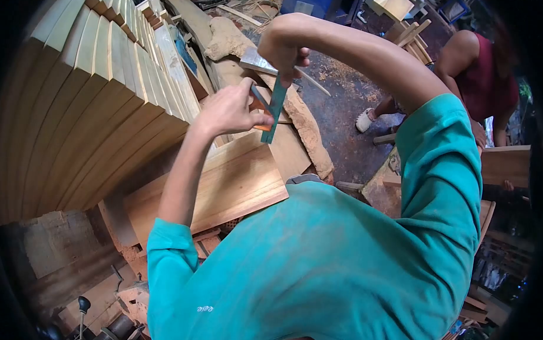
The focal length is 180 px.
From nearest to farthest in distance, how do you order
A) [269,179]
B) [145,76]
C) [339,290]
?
[339,290]
[145,76]
[269,179]

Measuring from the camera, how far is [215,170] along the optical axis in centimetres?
47.0

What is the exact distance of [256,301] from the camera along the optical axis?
19.9 cm

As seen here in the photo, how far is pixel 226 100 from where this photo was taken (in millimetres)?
260

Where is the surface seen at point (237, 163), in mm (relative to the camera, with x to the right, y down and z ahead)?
(-90, -19, 474)

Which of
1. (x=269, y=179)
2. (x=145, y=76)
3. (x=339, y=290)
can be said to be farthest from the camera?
(x=269, y=179)

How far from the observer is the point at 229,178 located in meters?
0.472

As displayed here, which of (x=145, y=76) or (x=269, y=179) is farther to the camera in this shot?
(x=269, y=179)

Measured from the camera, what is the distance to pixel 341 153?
1.379 meters

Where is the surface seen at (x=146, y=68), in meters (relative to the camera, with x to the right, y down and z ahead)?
(-0.262, -0.220, 0.273)

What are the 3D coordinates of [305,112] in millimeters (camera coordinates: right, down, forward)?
(216, -364, 1104)

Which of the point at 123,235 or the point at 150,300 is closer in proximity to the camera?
the point at 150,300

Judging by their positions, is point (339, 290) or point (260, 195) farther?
point (260, 195)

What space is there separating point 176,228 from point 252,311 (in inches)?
7.55

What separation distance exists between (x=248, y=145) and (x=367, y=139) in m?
1.290

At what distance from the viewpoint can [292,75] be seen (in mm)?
274

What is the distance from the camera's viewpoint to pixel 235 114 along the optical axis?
0.266m

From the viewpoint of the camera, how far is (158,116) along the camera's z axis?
0.312m

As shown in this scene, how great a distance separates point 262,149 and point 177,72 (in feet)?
1.359

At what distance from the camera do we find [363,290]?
0.158m

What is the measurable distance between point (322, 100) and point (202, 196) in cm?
127.7

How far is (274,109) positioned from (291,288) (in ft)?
1.016

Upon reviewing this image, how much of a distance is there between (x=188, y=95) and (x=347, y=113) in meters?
1.276
